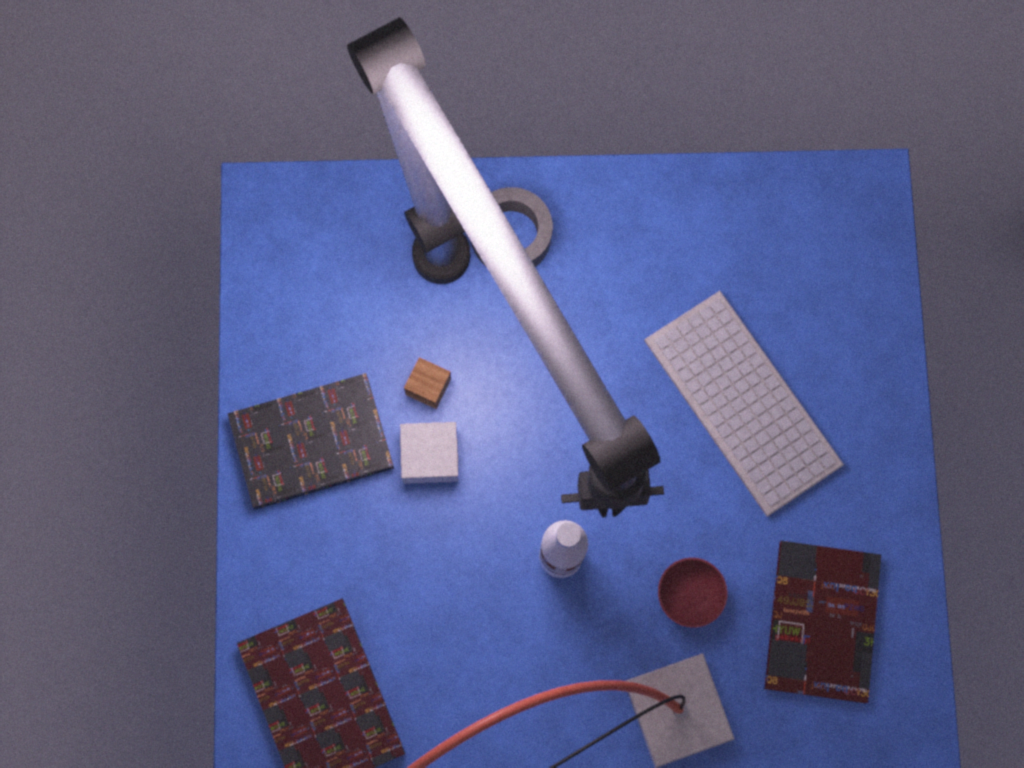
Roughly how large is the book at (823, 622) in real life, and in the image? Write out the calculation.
Actual size ≈ 20.3 cm
Endpoints: (816, 696), (831, 547)
Apparent size = √((831 - 816)² + (696 - 547)²) = 150 px
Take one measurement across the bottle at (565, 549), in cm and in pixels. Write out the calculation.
Actual size ≈ 5.6 cm
Endpoints: (542, 542), (584, 556)
Apparent size = √((584 - 542)² + (556 - 542)²) = 44 px
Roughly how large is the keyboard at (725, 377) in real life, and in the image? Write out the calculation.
Actual size ≈ 29.9 cm
Endpoints: (682, 315), (805, 490)
Apparent size = √((805 - 682)² + (490 - 315)²) = 214 px
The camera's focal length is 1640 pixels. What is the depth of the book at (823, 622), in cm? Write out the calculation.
Distance from the camera = focal length · actual size / apparent size = 1640 · 20.3 / 150 = 221.9 cm
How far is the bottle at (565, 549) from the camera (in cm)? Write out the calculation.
Distance from the camera = focal length · actual size / apparent size = 1640 · 5.6 / 44 = 208.7 cm
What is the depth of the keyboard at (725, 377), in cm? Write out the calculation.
Distance from the camera = focal length · actual size / apparent size = 1640 · 29.9 / 214 = 229.1 cm
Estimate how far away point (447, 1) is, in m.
3.240
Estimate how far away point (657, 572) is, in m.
2.256
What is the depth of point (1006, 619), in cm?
298.6
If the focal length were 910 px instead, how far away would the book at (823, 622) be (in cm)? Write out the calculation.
Distance from the camera = focal length · actual size / apparent size = 910 · 20.3 / 150 = 123.2 cm
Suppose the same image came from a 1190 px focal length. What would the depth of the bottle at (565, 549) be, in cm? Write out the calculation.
Distance from the camera = focal length · actual size / apparent size = 1190 · 5.6 / 44 = 151.5 cm
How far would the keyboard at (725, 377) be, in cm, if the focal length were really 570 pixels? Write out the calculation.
Distance from the camera = focal length · actual size / apparent size = 570 · 29.9 / 214 = 79.6 cm
